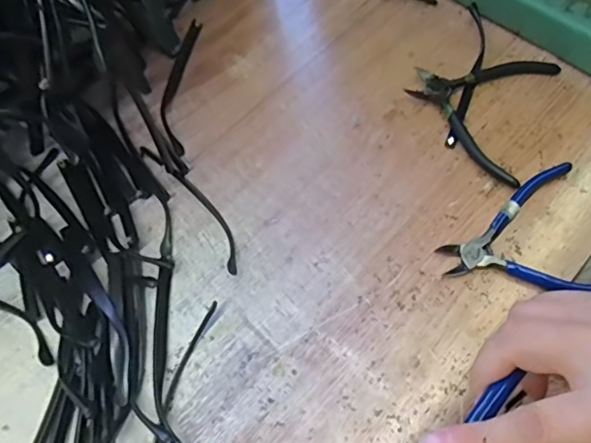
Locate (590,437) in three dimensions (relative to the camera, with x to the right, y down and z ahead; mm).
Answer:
(103, 76, 170)

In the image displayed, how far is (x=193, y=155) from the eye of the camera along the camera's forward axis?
427 mm

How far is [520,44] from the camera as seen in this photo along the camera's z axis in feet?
1.371

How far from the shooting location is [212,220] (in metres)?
0.399

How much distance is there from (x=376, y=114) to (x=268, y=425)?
24.2cm

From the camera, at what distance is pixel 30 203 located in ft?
1.400

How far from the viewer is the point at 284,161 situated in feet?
1.352

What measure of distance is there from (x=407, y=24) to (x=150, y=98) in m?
0.228

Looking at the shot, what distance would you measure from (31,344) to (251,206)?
6.43 inches

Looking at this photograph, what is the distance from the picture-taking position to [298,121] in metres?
0.427

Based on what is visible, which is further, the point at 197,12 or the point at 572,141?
the point at 197,12

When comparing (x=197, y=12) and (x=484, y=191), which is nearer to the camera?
(x=484, y=191)

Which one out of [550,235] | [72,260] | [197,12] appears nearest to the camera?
[550,235]

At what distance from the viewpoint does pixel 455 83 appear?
0.400m

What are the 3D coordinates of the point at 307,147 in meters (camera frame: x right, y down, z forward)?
(0.011, -0.058, 0.414)

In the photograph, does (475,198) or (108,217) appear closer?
(475,198)

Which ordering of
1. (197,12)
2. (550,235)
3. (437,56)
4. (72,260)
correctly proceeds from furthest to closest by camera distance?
1. (197,12)
2. (437,56)
3. (72,260)
4. (550,235)

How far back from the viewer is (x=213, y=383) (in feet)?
1.151

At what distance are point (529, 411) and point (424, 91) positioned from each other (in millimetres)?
278

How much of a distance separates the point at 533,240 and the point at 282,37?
0.281 meters

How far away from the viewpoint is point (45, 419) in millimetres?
359

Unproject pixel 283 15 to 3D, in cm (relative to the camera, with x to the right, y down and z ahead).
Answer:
(-0.9, -19.0, 48.2)
